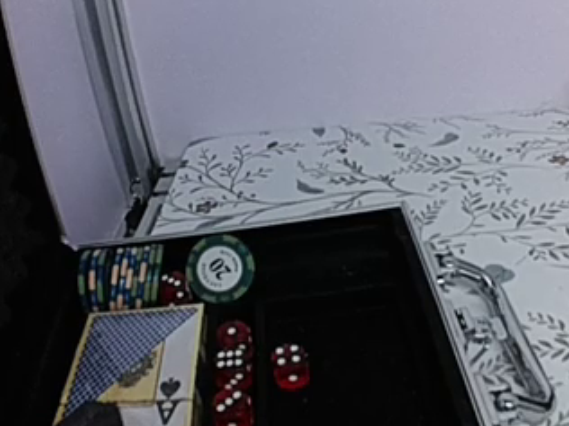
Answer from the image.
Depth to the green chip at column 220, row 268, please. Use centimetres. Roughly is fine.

Estimated at 35 cm.

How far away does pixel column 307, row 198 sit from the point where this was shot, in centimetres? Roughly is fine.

That's 43 cm.

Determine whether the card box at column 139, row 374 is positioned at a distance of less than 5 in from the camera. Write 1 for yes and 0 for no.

0

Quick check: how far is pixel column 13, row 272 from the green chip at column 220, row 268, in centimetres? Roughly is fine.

I'd say 12 cm.

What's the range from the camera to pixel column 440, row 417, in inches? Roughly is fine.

Its depth is about 9 in.

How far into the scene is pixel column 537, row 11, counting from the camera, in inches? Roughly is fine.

Looks like 17 in.

